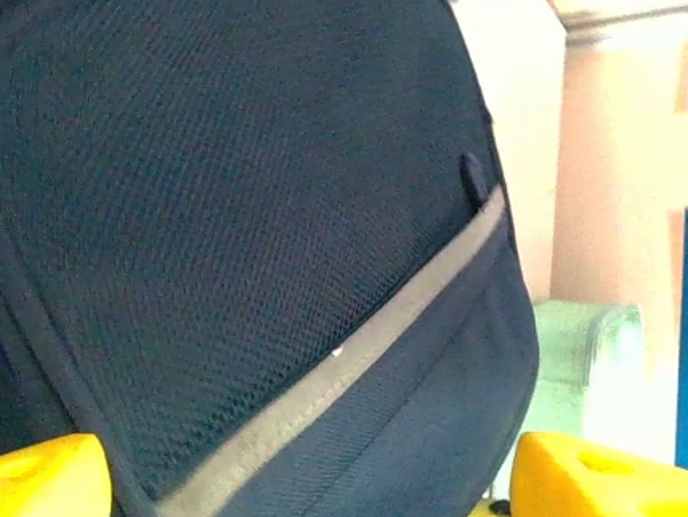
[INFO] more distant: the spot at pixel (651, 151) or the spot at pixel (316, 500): spot at pixel (651, 151)
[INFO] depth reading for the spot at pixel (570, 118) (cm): 82.8
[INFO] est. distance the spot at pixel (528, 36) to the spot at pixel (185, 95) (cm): 62.4
